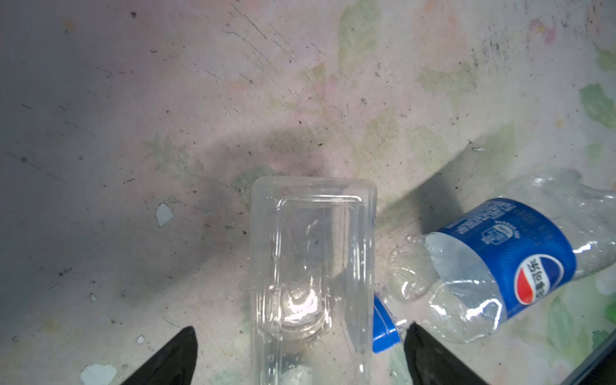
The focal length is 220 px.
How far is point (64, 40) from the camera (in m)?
0.115
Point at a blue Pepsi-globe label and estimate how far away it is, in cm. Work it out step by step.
Position in the image: (523, 247)
Opposite edges: (488, 268), (548, 219)
Size in pixels = √((548 − 488)² + (268 − 219)²) = 77 px
Actual size ≈ 4.1 cm
Depth = focal length × actual size ÷ size in pixels = 220 × 4.1 ÷ 77 = 11.7 cm
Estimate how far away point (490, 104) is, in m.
0.164
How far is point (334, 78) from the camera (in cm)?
14.1
